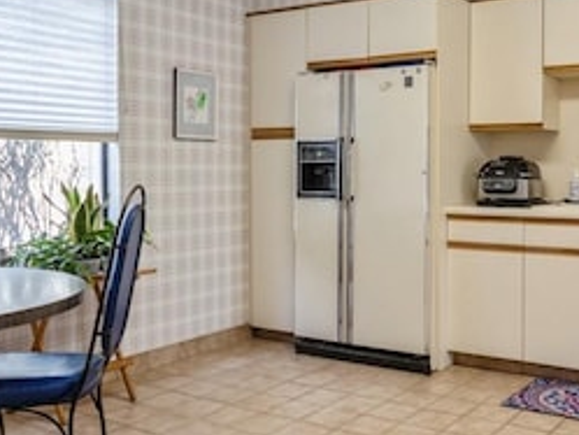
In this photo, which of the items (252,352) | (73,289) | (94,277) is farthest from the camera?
(252,352)

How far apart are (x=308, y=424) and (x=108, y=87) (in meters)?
2.15

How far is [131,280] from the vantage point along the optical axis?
8.49 ft

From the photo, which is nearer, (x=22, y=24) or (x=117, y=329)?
(x=117, y=329)

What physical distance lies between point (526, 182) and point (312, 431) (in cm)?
184

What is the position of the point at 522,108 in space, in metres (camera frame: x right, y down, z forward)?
(1.41, -0.66, 3.95)

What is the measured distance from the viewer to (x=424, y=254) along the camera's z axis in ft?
13.0

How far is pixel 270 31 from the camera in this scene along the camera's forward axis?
15.5 ft

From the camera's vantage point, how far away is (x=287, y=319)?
4.74 metres

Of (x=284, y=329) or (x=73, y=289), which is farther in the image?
(x=284, y=329)

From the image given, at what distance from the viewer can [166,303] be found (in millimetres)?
4421

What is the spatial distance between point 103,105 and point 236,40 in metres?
1.15

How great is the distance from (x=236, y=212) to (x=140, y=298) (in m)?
0.90

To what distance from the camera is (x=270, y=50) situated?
15.5 feet

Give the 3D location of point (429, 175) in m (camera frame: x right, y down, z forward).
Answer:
(0.82, -0.25, 3.91)

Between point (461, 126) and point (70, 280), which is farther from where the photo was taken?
point (461, 126)

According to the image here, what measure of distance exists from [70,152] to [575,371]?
3009mm

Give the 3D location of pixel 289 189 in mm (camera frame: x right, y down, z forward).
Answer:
(27, -197, 4673)

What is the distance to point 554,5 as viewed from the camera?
377 cm

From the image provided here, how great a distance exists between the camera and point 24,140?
3.80 m

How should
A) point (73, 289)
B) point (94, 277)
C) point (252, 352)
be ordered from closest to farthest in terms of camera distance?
1. point (73, 289)
2. point (94, 277)
3. point (252, 352)

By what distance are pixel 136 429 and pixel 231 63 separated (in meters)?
2.44

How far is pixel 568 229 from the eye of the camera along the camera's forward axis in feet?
11.6
